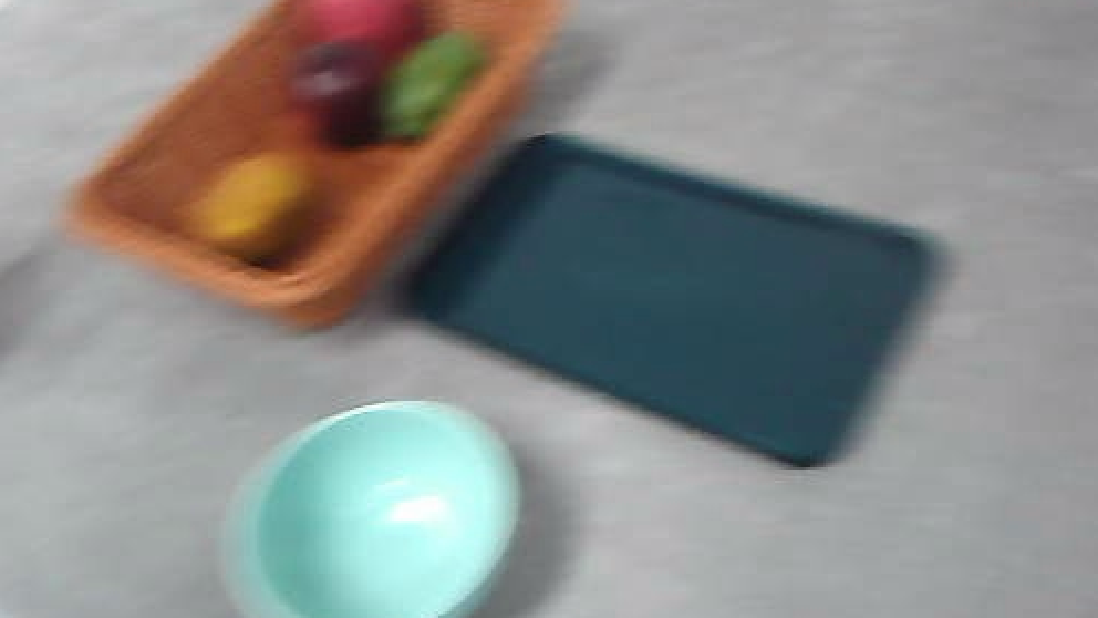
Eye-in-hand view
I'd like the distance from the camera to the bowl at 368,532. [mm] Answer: 484
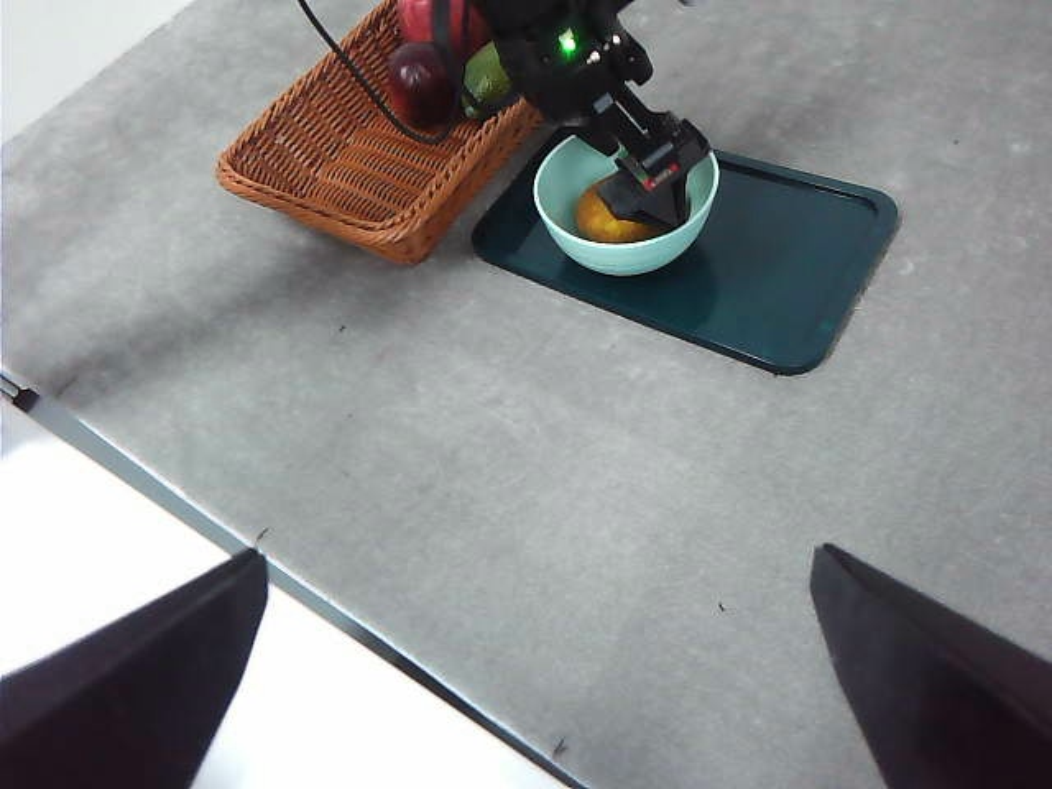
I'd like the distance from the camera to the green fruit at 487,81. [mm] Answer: 575
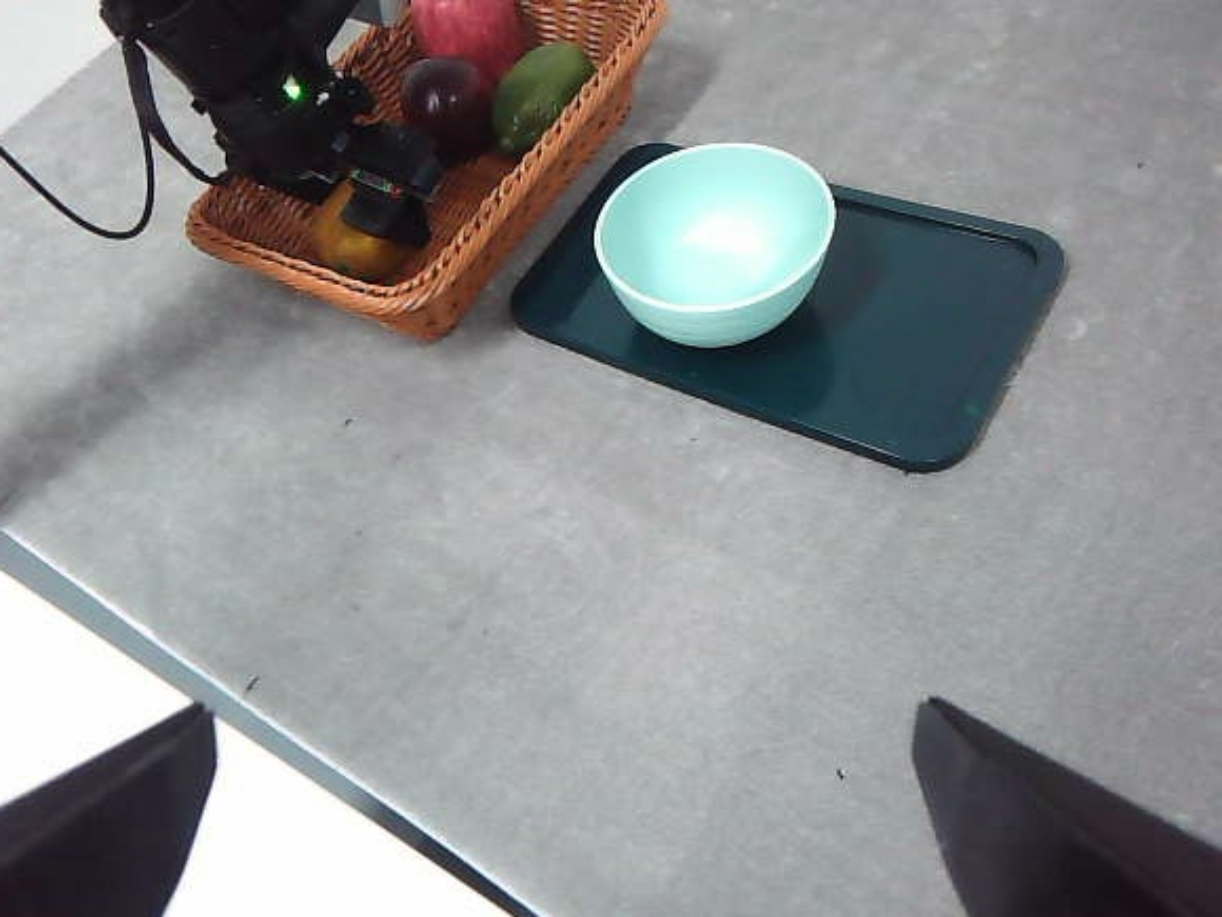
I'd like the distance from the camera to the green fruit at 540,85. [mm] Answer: 579
